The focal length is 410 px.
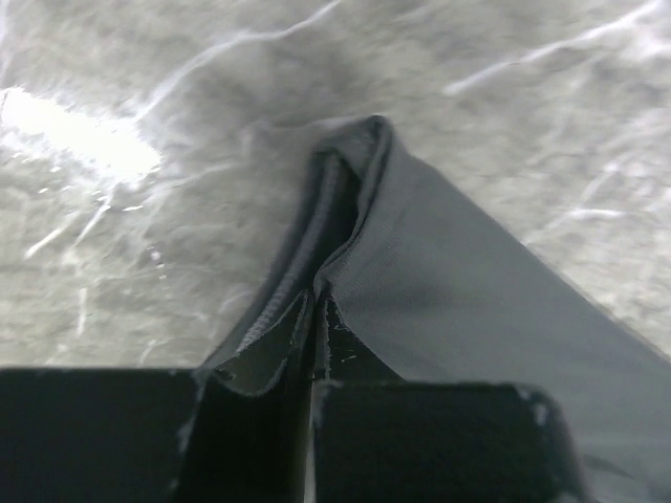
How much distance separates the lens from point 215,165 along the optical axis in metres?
0.133

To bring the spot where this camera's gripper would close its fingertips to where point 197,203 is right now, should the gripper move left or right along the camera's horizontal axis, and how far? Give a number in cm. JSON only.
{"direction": "left", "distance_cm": 4.0}

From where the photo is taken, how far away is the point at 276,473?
2.53 inches

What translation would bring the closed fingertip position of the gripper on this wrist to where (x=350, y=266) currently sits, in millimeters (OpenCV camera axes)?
(12, -13, 12)

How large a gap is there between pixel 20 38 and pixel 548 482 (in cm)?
14.4

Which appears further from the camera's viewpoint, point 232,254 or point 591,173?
point 591,173

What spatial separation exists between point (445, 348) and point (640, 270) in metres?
0.109

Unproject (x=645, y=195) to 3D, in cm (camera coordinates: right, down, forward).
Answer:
(14.0, -2.7, 18.3)

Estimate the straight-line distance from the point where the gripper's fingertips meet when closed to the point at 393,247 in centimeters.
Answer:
3.8

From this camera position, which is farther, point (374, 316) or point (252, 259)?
point (374, 316)

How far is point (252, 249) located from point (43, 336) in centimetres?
8.2

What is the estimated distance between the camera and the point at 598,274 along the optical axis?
0.200 m

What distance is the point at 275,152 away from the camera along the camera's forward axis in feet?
0.445

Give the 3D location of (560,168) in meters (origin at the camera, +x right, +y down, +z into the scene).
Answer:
(0.092, -0.035, 0.165)

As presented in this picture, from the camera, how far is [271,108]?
129 millimetres

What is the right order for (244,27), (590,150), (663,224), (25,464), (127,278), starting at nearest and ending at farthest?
(25,464), (244,27), (127,278), (590,150), (663,224)

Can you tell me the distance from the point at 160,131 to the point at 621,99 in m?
0.168

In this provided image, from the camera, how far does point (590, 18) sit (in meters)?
0.139

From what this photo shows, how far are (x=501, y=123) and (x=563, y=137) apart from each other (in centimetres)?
3.0

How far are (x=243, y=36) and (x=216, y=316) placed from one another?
0.326 ft

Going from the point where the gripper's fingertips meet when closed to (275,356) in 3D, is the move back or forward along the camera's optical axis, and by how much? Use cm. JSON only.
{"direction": "back", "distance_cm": 6.2}

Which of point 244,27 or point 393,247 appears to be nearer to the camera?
point 244,27

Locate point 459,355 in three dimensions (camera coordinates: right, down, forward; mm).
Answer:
(62, 50, 200)

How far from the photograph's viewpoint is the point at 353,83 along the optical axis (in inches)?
5.16

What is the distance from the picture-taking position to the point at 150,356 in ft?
0.530

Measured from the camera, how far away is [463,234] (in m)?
0.168

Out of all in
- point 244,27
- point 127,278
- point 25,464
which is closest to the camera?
point 25,464
